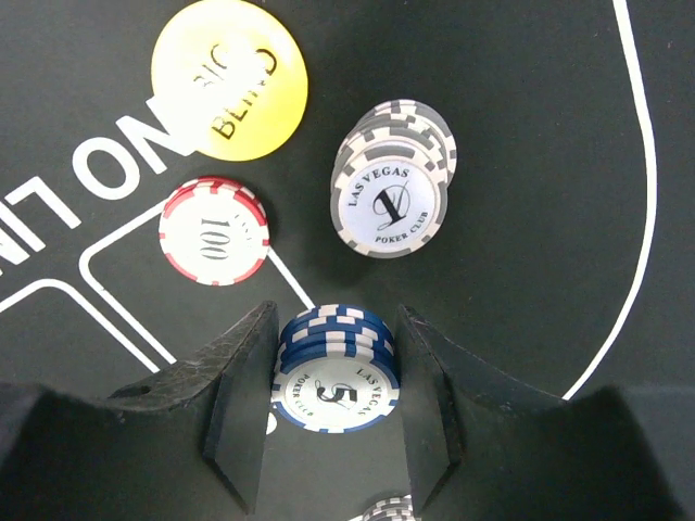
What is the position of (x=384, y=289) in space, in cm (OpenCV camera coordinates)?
(1.7, 1.3, 18.7)

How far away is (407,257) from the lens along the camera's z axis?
0.593 feet

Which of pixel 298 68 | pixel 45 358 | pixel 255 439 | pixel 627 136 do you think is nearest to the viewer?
pixel 255 439

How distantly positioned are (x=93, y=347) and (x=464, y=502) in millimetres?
175

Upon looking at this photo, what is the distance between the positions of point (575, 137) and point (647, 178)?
0.131ft

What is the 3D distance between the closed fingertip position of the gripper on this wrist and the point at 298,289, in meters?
0.038

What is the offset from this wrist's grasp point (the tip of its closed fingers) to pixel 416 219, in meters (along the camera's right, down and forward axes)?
(0.027, -0.032, -0.003)

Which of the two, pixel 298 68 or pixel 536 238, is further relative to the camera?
pixel 536 238

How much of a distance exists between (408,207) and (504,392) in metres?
0.081

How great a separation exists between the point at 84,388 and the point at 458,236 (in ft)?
0.601

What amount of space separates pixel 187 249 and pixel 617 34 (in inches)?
6.75

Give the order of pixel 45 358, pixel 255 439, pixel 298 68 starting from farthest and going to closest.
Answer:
1. pixel 45 358
2. pixel 298 68
3. pixel 255 439

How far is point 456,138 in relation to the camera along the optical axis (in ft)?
0.524

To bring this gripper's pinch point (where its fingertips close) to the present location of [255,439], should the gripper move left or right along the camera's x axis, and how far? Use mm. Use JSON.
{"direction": "left", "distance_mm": 20}

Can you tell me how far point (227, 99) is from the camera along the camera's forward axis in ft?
0.459

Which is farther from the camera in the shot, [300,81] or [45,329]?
[45,329]

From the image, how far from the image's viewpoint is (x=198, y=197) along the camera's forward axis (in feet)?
0.493

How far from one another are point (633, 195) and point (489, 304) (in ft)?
0.245

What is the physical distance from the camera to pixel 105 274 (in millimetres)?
172

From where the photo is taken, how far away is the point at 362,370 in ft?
0.410

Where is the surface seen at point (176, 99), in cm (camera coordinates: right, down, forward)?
(-5.5, -5.2, 13.9)

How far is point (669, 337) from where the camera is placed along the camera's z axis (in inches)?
8.47

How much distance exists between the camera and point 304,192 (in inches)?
6.43

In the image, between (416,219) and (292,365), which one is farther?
(416,219)

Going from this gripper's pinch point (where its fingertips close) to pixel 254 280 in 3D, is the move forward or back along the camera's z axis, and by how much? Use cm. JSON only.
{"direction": "forward", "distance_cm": 3.0}

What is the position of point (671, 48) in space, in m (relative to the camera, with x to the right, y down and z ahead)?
(0.117, -0.076, 0.152)

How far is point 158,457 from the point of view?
2.11 inches
